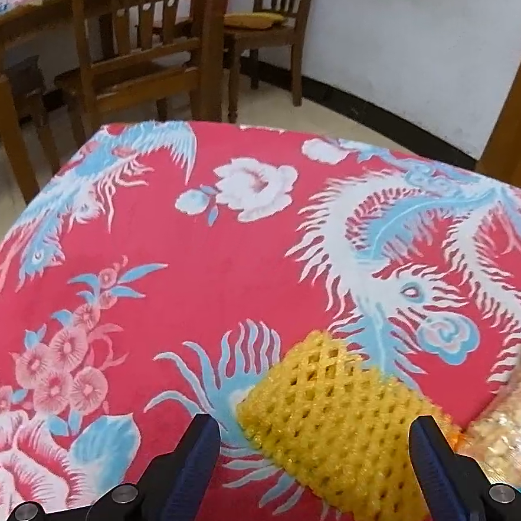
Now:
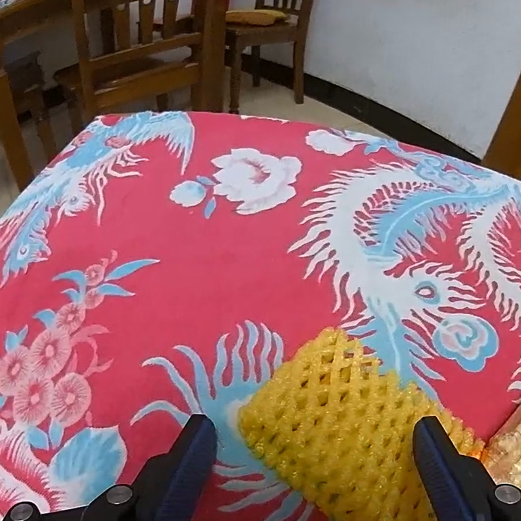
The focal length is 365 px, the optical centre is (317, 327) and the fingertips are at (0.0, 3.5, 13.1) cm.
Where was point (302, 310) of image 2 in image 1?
[297, 310]
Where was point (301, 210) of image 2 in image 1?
[297, 217]
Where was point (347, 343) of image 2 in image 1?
[332, 344]
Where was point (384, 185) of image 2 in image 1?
[375, 192]
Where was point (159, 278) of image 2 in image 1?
[167, 281]
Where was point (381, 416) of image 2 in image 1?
[365, 407]
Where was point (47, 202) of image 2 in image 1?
[58, 210]
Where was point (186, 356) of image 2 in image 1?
[193, 351]
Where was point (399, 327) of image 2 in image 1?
[386, 325]
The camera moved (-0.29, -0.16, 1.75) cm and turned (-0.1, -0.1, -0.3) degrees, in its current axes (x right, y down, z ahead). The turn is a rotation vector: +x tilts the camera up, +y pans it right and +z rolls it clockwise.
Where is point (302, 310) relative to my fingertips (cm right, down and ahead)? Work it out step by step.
Match in image 1: (297, 310)
Lens distortion: small
Without the rotation = (297, 310) rotated by (0.1, 0.1, 0.3) degrees = (298, 309)
Parallax in x = 298 - 302 = -4 px, too small to triangulate
Depth ≈ 16.0 cm
Right of the camera = (x - centre x) * depth / focal length = (302 - 317) * 16.0 / 365 = -0.7 cm
Down from the camera = (y - centre y) * depth / focal length = (310 - 327) * 16.0 / 365 = -0.7 cm
From the fingertips = (right, down, depth) - fingertips = (-0.7, -0.7, 16.0) - (0.0, 3.5, 13.1) = (-0.7, -4.2, 2.9) cm
Would the fingertips close on that exact spot? no
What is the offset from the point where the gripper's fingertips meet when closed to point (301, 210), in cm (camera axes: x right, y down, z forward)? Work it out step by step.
Match in image 1: (297, 217)
Lens distortion: small
Without the rotation = (297, 217) rotated by (0.1, 0.1, 0.3) degrees = (298, 216)
Parallax in y = 216 - 210 = 6 px, too small to triangulate
Depth ≈ 19.9 cm
Right of the camera ≈ -0.9 cm
Down from the camera ≈ -6.6 cm
From the fingertips = (right, down, depth) - fingertips = (-0.9, -6.6, 19.9) - (0.0, 3.5, 13.1) = (-0.9, -10.1, 6.8) cm
Would the fingertips close on that exact spot? no
